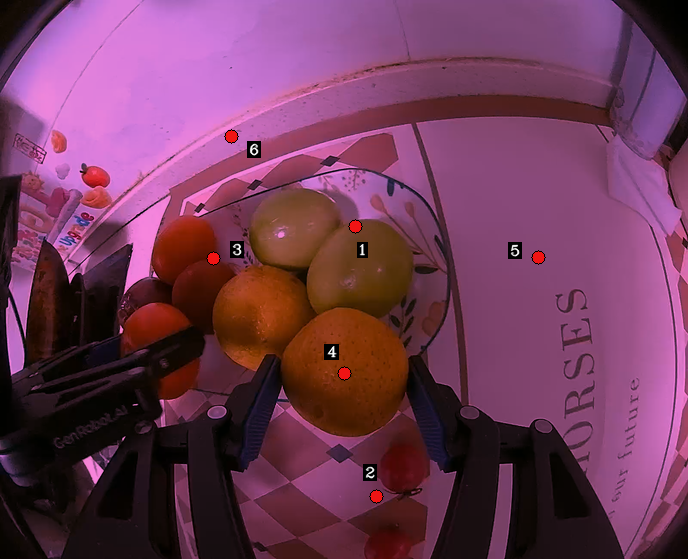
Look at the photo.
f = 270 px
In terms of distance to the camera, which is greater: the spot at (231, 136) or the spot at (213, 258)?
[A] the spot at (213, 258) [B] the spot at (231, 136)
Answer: B
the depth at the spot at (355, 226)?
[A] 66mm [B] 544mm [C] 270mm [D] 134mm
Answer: D
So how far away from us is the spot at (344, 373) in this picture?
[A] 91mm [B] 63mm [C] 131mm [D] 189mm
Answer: A
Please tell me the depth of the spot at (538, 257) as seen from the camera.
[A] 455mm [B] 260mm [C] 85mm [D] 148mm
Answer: D
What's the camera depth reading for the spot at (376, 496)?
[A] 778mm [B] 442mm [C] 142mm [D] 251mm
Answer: C
